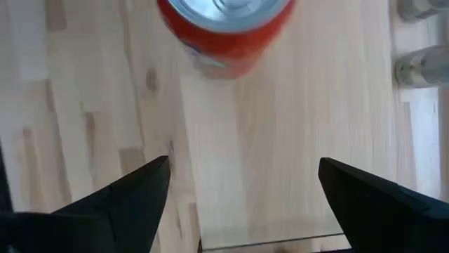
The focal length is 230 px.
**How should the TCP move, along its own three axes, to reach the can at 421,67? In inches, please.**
10 right, then 1 up, then 9 forward

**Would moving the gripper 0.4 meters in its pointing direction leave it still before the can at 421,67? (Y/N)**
N.

